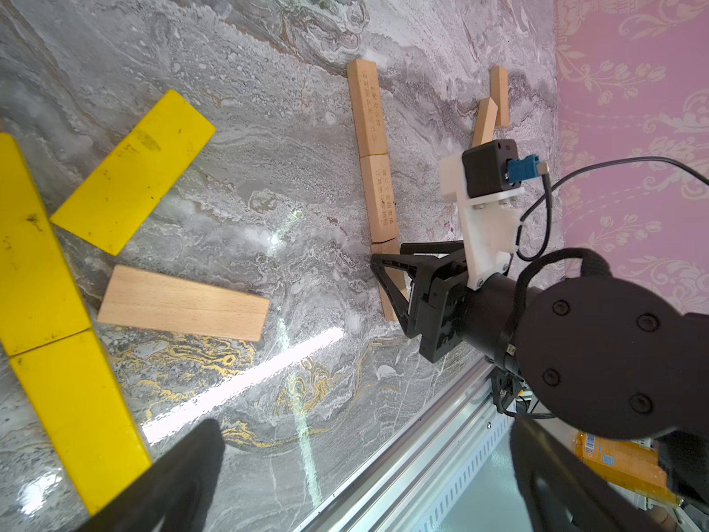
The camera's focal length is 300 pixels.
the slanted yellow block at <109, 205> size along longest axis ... 9 cm
